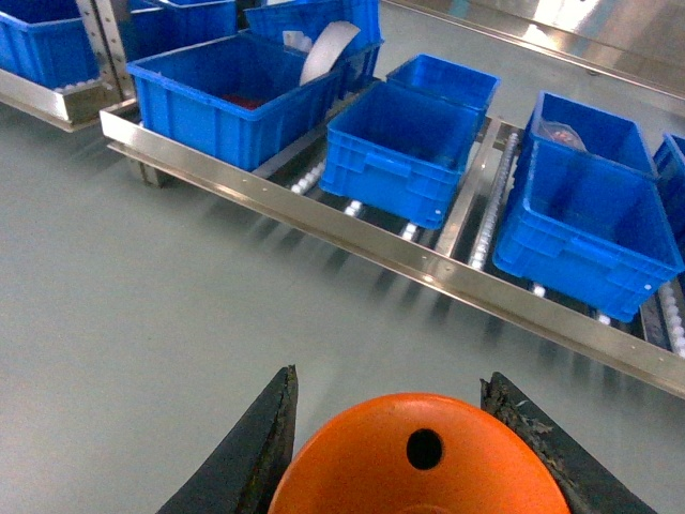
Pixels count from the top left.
Between the point at (74, 111) and the orange cap near (419, 459), the more distant from the lens is the point at (74, 111).
In this image, the point at (278, 38) is behind the point at (383, 469) by roughly 131 cm.
The distance between the camera and the point at (246, 180) comes out to 104 cm.
The point at (588, 306) has a depth from the camera of 100 cm.
